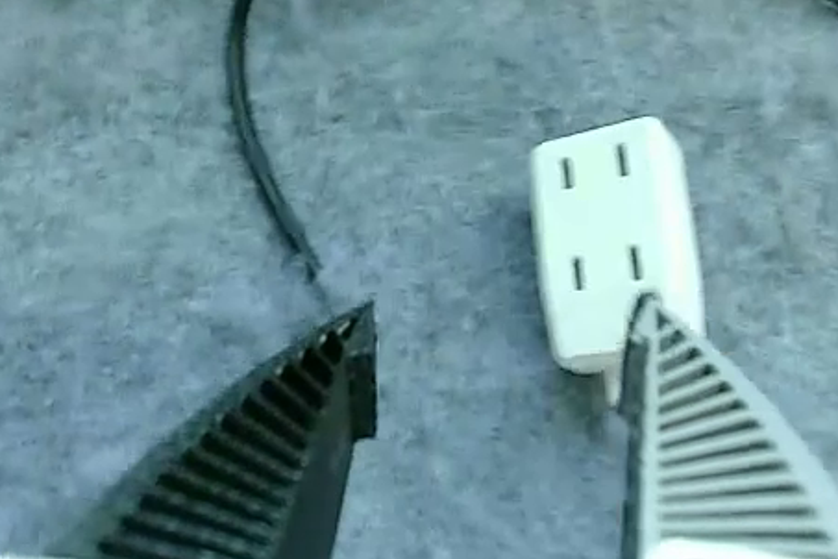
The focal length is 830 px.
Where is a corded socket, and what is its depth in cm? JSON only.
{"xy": [613, 241], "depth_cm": 17.2}
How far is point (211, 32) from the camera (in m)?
0.216
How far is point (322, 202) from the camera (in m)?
0.198
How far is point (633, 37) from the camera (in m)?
0.215
